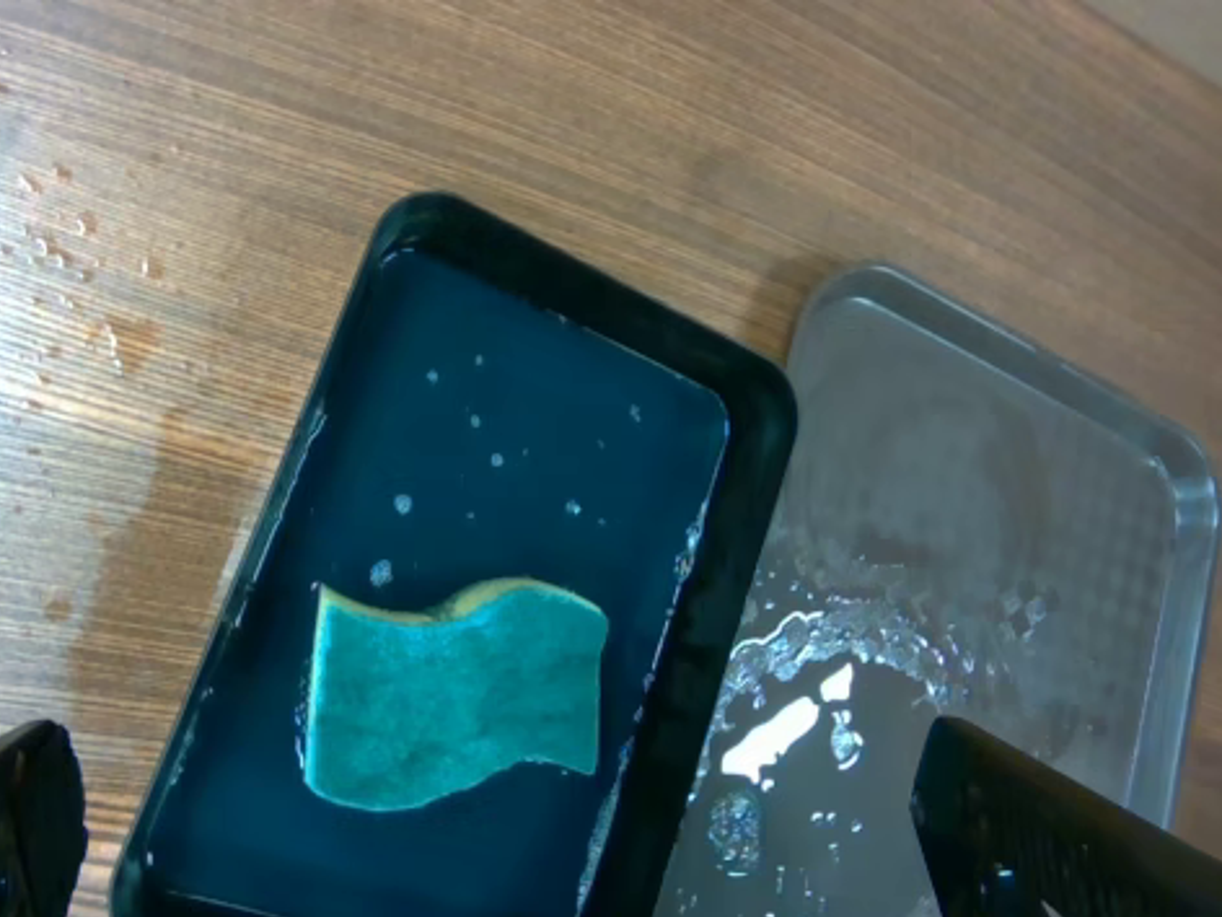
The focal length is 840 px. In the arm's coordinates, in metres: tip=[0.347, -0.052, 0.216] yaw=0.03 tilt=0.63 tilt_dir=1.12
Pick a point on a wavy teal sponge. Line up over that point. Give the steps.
Wavy teal sponge: at (444, 687)
Going straight down, the gripper lands at: (297, 610)
Error right in the image ≈ 0.047 m
Error up in the image ≈ -0.024 m
Image right, in the arm's axes = (cos(yaw), sin(yaw)) = (cos(0.03), sin(0.03)) = (1.000, 0.030)
Image up, in the arm's axes = (-sin(yaw), cos(yaw)) = (-0.030, 1.000)
Move = error right × image right + error up × image up = 0.047 × (1.000, 0.030) + (-0.024) × (-0.030, 1.000) = (0.048, -0.023) m
Goal = tip + move = (0.347, -0.052) + (0.048, -0.023) = (0.395, -0.075) m
Distance to move = √(0.048² + (-0.023)²) = 0.053 m
Lined up before moving (within 0.02 m)? 0.053 ≥ 0.02, so no
